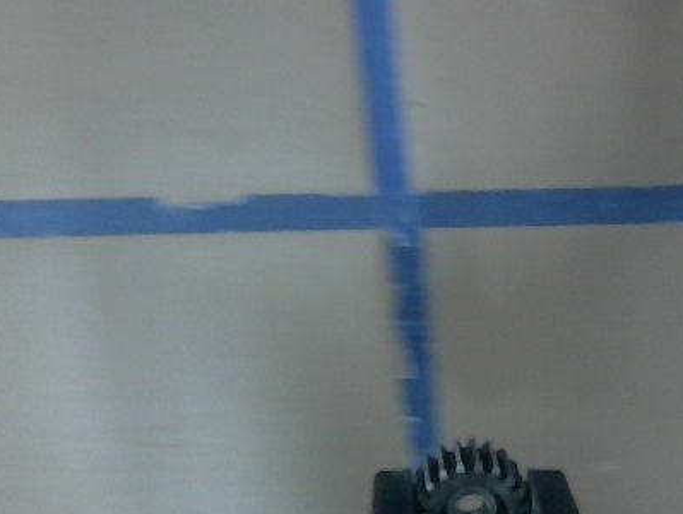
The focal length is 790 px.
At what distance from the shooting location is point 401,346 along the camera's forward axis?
218 millimetres

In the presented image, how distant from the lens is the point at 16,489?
0.788 feet

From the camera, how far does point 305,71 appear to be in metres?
0.205

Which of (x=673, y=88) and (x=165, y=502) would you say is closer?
(x=673, y=88)

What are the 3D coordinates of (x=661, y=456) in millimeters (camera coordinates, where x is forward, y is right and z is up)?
(217, 89, -56)

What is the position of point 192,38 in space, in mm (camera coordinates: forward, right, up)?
(207, -38, 56)

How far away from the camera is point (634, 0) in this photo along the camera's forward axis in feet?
0.632

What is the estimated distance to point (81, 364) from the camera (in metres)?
0.229

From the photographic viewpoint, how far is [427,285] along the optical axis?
0.701 ft

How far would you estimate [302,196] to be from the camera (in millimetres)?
212

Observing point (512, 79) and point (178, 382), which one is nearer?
point (512, 79)

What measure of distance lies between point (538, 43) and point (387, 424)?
4.36 inches

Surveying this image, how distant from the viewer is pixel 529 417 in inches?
8.61

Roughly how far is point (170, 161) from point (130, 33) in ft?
0.112

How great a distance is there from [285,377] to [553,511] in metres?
0.105

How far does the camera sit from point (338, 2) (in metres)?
0.201

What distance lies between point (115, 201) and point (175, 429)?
2.61 inches

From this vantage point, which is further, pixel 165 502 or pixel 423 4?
pixel 165 502

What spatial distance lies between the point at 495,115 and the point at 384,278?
52 mm

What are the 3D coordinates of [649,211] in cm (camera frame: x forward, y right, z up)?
(20.3, 8.1, 1.2)

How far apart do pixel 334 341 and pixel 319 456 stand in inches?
1.35
